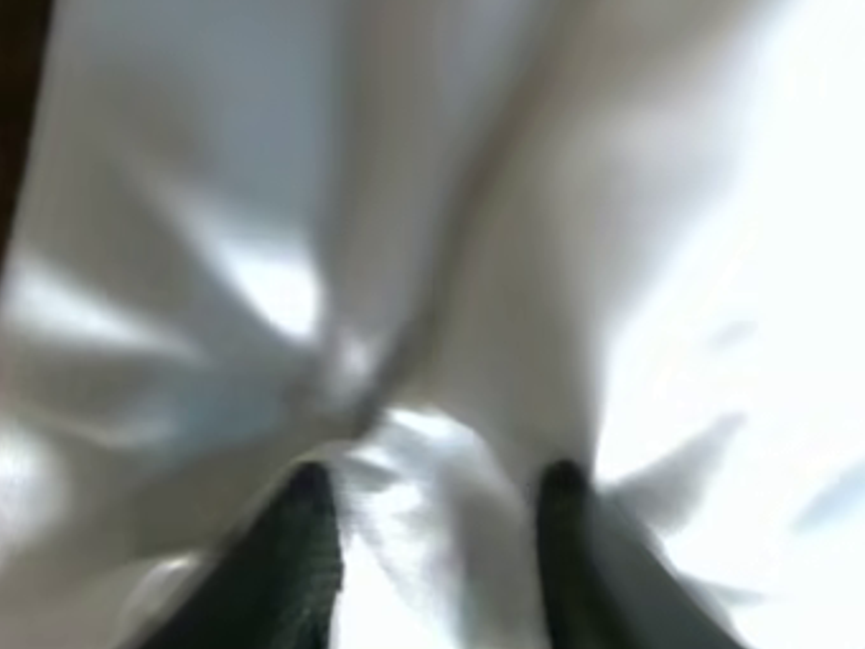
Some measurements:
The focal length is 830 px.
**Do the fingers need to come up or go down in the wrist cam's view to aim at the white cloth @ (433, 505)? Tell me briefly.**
Down, in its own frame.

